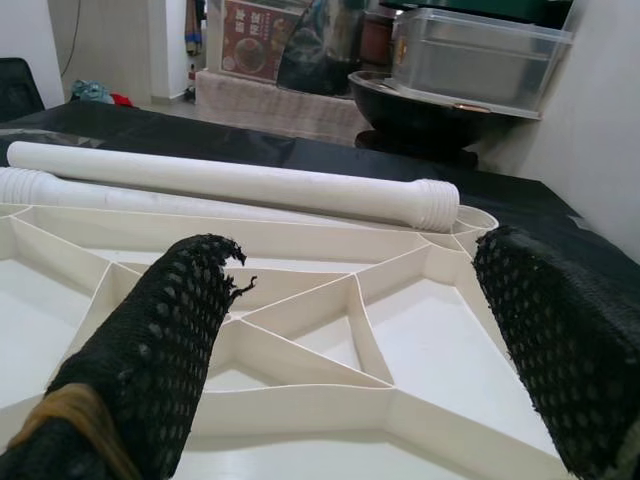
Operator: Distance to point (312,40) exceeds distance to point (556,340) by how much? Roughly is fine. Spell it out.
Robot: Ninety-nine centimetres
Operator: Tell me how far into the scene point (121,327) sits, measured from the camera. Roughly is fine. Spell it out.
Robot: Six centimetres
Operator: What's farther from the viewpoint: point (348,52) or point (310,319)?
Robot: Point (348,52)
